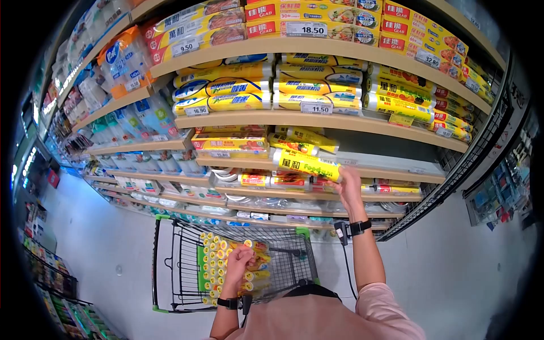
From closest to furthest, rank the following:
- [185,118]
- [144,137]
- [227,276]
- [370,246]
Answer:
1. [370,246]
2. [227,276]
3. [185,118]
4. [144,137]

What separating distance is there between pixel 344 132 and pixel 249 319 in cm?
70.1

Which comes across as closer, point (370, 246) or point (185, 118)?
point (370, 246)

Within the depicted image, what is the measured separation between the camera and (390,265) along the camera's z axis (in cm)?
146.2

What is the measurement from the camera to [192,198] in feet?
3.624

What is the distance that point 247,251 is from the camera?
0.508 metres

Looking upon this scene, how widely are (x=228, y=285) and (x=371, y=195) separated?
0.779 metres

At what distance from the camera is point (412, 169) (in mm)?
588

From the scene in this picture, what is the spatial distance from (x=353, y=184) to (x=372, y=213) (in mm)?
738

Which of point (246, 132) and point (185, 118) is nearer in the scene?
point (185, 118)

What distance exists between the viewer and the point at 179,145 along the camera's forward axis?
2.198ft

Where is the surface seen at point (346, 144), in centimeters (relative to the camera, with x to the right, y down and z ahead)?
(26.5, -13.1, 64.8)

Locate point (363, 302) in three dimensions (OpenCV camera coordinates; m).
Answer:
(0.190, 0.279, 0.287)

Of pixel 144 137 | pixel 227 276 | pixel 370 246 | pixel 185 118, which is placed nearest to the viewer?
pixel 370 246

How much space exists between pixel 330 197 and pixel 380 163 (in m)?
0.335

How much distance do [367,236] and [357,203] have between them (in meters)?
0.095

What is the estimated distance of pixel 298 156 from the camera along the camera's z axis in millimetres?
489

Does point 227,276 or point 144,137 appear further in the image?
point 144,137

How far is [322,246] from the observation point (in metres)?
1.512

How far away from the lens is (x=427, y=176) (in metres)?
0.584

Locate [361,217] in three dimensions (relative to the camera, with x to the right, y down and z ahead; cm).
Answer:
(22.6, 10.8, 43.7)

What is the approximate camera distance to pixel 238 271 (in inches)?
17.52

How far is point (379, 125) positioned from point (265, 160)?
44.1cm
